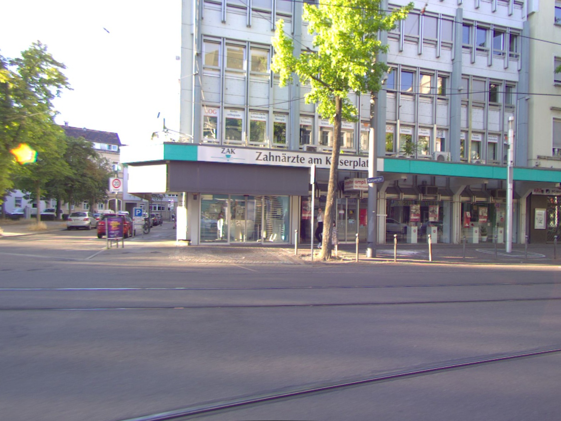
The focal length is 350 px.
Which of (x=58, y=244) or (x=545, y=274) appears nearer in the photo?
(x=545, y=274)

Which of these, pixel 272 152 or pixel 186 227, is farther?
pixel 186 227

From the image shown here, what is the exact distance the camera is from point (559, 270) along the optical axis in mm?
9909

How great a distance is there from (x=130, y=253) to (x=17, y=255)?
3200mm

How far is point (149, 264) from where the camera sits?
9378mm

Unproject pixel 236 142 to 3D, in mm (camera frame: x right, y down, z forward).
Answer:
(-2075, -3098, 16370)

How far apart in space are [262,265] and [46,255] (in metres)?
7.00

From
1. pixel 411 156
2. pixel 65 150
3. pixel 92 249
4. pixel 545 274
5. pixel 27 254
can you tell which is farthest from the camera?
pixel 65 150

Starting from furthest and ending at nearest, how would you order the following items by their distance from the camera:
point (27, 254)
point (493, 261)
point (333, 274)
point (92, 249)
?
point (92, 249) > point (493, 261) > point (27, 254) > point (333, 274)

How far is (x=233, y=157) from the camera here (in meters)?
13.5

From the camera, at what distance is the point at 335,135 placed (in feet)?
40.9

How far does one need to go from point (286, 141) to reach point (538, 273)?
11.2m

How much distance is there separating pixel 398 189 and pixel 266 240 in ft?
24.5

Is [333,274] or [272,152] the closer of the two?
[333,274]

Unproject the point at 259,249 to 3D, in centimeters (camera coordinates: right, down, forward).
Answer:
(-81, 143, 1327)

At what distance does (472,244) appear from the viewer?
55.6ft

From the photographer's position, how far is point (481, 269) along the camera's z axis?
396 inches

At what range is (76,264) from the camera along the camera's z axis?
29.5 ft

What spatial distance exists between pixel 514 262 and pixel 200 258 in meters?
10.3

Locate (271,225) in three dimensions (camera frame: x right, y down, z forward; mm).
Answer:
(-456, 702, 17014)

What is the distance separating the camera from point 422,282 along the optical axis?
768 cm

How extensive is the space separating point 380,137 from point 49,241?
16249 millimetres

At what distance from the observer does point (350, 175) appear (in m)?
16.0
